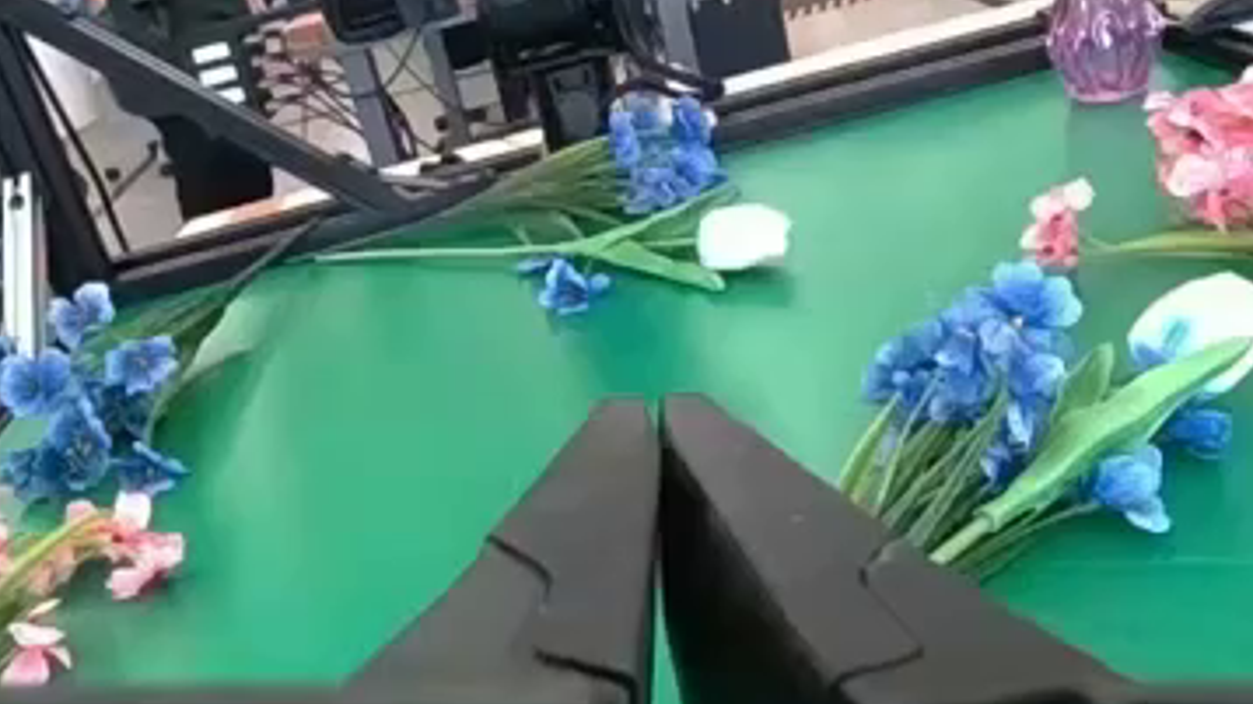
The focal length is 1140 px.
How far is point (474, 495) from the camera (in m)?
0.430
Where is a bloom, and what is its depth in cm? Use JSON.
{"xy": [1048, 225], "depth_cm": 46.9}
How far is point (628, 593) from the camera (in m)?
0.068
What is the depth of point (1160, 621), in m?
0.288
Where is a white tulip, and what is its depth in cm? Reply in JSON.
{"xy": [747, 229], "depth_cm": 56.0}
